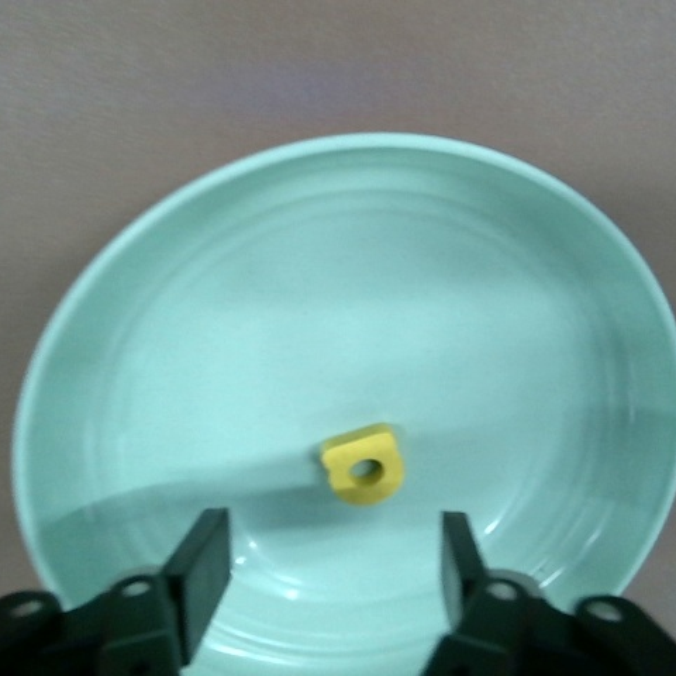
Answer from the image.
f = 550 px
fingertip move to the green plate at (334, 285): 0.0 inches to the left, then 3.0 inches up, then 0.2 inches forward
